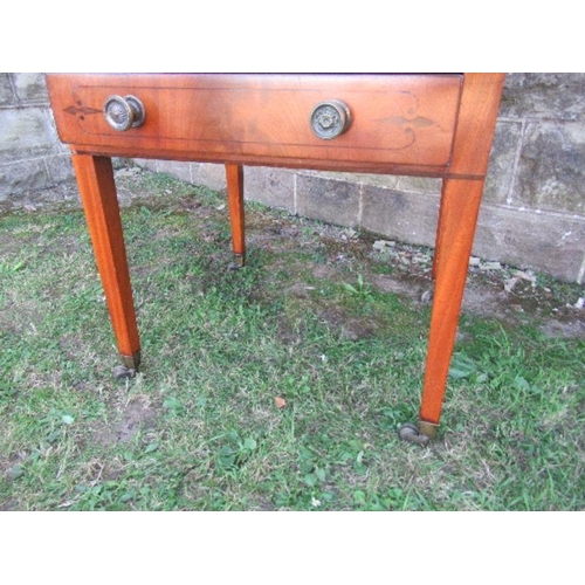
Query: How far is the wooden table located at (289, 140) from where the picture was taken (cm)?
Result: around 95.3 centimeters
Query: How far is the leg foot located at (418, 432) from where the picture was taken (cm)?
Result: around 113.6 centimeters
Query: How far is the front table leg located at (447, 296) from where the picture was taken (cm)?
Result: around 99.5 centimeters
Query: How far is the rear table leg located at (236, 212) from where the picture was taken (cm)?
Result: around 159.9 centimeters
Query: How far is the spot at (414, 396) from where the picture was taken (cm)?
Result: around 122.2 centimeters
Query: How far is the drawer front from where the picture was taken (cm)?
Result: around 94.7 centimeters
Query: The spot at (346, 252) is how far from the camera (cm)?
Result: around 176.8 centimeters
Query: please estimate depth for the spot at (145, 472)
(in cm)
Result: around 109.8 centimeters
